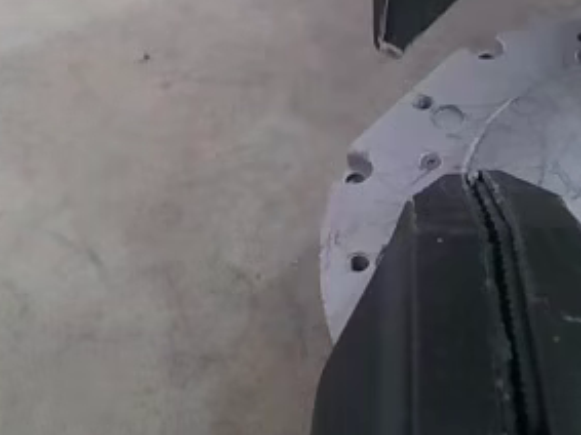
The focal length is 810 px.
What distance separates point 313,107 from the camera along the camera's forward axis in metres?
0.168

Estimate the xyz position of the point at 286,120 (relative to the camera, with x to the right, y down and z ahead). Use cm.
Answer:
(-0.1, -2.0, 16.7)

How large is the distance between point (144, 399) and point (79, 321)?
0.78 inches

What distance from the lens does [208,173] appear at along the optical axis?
161 mm

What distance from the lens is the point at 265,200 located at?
6.12 inches

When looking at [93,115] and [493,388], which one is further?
[93,115]

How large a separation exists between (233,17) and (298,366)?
0.298 ft

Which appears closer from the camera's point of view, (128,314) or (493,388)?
(493,388)

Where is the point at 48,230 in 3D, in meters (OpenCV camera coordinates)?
(-0.044, 0.002, 0.156)

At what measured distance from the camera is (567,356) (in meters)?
0.061

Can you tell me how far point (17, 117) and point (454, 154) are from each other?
0.102m

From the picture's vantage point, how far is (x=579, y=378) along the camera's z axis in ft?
0.195

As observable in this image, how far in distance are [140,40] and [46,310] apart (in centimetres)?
7.0

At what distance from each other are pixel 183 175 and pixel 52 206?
25 millimetres

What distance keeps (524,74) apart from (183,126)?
0.247ft

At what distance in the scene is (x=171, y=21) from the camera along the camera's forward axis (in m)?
0.190

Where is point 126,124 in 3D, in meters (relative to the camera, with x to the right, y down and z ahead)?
(-0.033, -0.019, 0.171)

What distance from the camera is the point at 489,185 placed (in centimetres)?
9.0

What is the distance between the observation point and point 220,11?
0.191 meters

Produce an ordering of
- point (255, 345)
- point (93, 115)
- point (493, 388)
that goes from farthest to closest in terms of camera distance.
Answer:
1. point (93, 115)
2. point (255, 345)
3. point (493, 388)

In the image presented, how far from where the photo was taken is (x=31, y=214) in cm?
15.9

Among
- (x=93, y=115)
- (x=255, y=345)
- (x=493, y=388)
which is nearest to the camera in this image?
(x=493, y=388)
